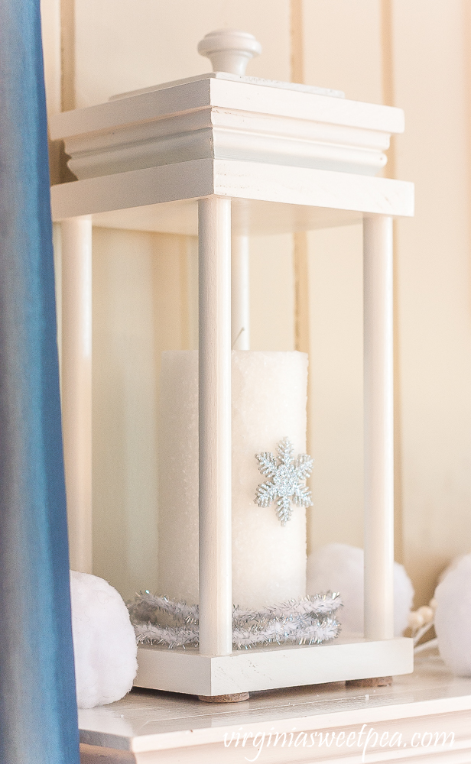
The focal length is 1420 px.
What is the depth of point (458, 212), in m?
0.982
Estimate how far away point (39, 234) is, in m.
0.632
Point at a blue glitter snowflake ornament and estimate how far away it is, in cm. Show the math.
Position in the image: (284, 480)
Opposite edges: (283, 525), (285, 438)
Apparent size = √((285 - 283)² + (525 - 438)²) = 87 px
Real size ≈ 4.7 cm
Depth = focal length · real size / apparent size = 1420 · 4.7 / 87 = 76.7 cm
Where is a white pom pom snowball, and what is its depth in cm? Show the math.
Position in the image: (101, 641)
Opposite edges: (93, 575), (108, 702)
Apparent size = √((108 - 93)² + (702 - 575)²) = 128 px
Real size ≈ 6.4 cm
Depth = focal length · real size / apparent size = 1420 · 6.4 / 128 = 71.0 cm
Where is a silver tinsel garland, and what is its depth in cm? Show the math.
Position in the image: (244, 622)
Opposite edges: (132, 622), (337, 622)
Apparent size = 337 - 132 = 205 px
Real size ≈ 10.8 cm
Depth = focal length · real size / apparent size = 1420 · 10.8 / 205 = 74.8 cm
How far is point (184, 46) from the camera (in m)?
0.876
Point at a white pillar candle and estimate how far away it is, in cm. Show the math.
Position in the image: (250, 438)
Opposite edges: (234, 351), (234, 603)
Apparent size = 603 - 351 = 252 px
Real size ≈ 13.6 cm
Depth = focal length · real size / apparent size = 1420 · 13.6 / 252 = 76.6 cm
